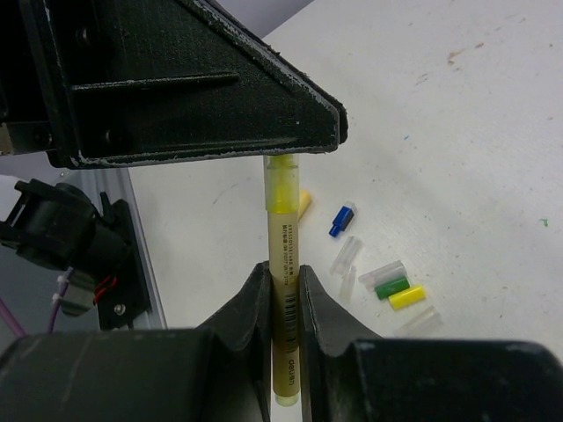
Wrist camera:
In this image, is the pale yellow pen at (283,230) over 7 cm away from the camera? yes
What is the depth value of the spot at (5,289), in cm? roughly 54.7 cm
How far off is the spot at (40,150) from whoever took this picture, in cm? roughly 10.4 cm
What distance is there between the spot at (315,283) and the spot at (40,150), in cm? roughly 9.6 cm
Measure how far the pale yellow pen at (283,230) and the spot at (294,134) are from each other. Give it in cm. roughly 3.4 cm
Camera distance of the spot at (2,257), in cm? roughly 59.4 cm
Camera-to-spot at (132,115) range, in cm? roughly 10.9 cm
